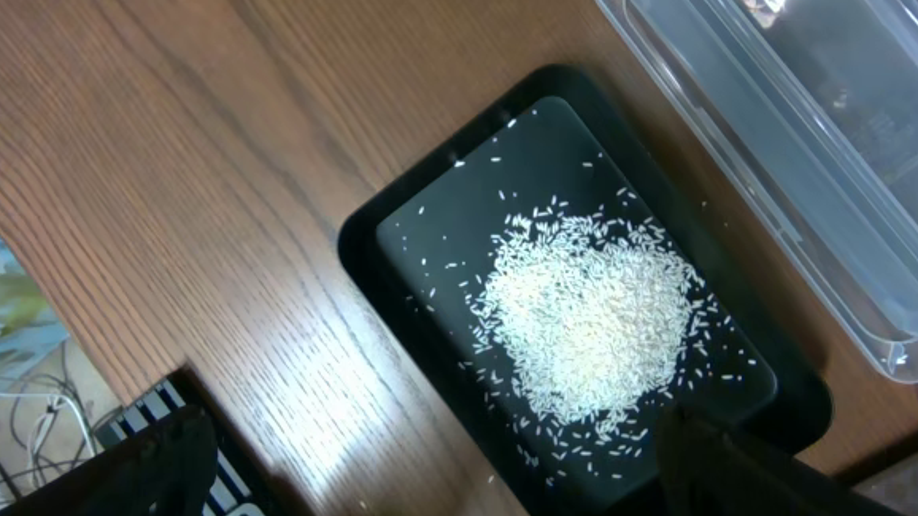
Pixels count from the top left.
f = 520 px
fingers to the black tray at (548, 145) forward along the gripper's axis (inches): 10.5
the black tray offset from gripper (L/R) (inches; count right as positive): +3.1
